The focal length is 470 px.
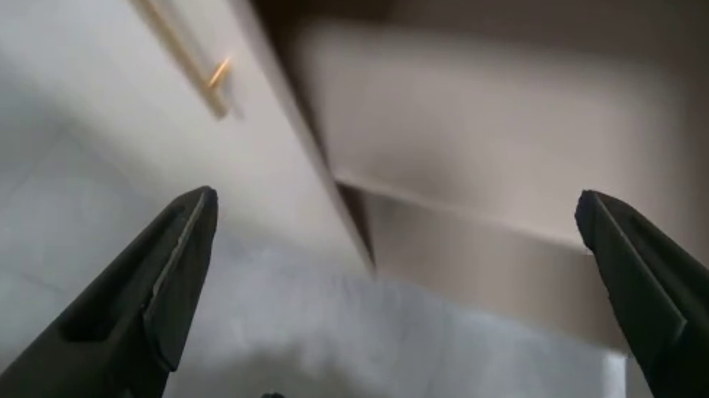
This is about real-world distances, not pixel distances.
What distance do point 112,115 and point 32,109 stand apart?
0.524ft

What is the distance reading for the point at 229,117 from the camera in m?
0.44

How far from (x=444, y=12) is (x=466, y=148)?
216 mm

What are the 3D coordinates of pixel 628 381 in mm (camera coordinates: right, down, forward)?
(363, 241, 609)

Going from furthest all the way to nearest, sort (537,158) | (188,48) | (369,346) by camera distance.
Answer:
1. (369,346)
2. (537,158)
3. (188,48)

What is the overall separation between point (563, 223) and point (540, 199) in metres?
0.03

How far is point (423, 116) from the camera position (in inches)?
21.83

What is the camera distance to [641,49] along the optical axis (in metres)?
0.54

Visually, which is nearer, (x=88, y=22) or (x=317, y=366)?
(x=88, y=22)

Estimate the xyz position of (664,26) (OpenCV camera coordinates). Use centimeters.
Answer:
(36.5, -20.2, 55.2)

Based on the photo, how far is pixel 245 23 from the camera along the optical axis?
31.1 cm

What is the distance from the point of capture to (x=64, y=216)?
0.74 m

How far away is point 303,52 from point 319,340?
50.9 cm

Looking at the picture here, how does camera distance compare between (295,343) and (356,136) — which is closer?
(356,136)

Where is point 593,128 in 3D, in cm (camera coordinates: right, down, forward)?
(25.7, -7.6, 50.3)

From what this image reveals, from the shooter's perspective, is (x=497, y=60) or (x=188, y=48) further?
(x=497, y=60)

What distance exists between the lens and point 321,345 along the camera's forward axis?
0.86 meters

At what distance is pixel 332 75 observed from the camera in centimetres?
60.2

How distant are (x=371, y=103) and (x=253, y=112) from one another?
202mm

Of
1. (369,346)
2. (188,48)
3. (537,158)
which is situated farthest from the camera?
(369,346)

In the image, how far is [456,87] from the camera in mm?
567

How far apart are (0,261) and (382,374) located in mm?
603

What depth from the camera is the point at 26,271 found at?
0.71 metres
